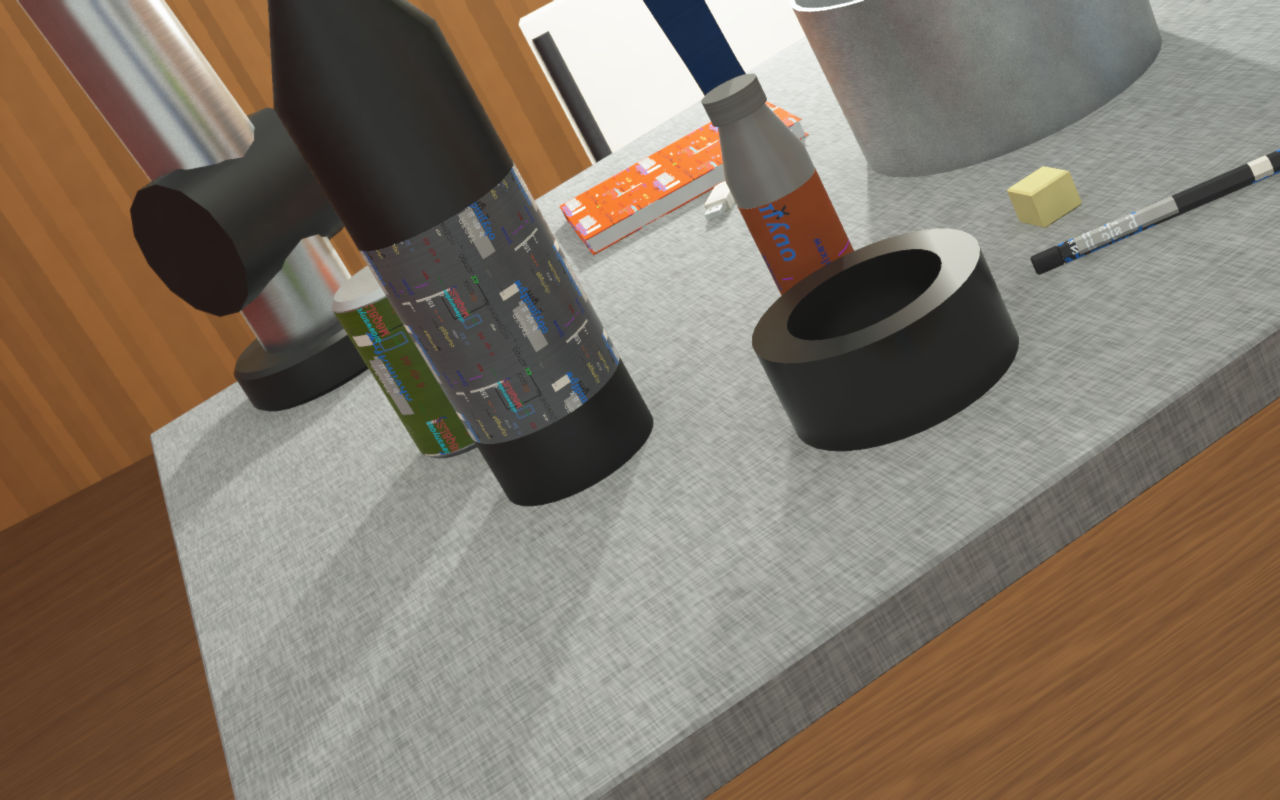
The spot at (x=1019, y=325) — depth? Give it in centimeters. The camera is separated from the spot at (x=1019, y=325) by 74.6 cm.
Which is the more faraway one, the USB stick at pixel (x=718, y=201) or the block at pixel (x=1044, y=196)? Ranking the USB stick at pixel (x=718, y=201) and the block at pixel (x=1044, y=196) by depth, the farther comes out as the USB stick.
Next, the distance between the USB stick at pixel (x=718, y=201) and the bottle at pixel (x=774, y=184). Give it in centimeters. Straight-line distance, the USB stick at pixel (x=718, y=201) to the bottle at pixel (x=774, y=184): 30.0 cm.
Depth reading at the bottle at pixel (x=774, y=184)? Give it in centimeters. The depth of the bottle at pixel (x=774, y=184) is 79.3 cm.
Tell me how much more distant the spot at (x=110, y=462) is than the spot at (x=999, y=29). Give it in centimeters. The depth gap between the spot at (x=999, y=29) and the farther spot at (x=110, y=462) is 361.9 cm.
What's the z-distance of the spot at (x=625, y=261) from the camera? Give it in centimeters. The estimated depth of the spot at (x=625, y=261) from the camera is 110.5 cm.
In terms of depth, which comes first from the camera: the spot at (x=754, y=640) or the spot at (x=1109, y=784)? The nearer to the camera, of the spot at (x=754, y=640) and the spot at (x=1109, y=784), is the spot at (x=754, y=640).
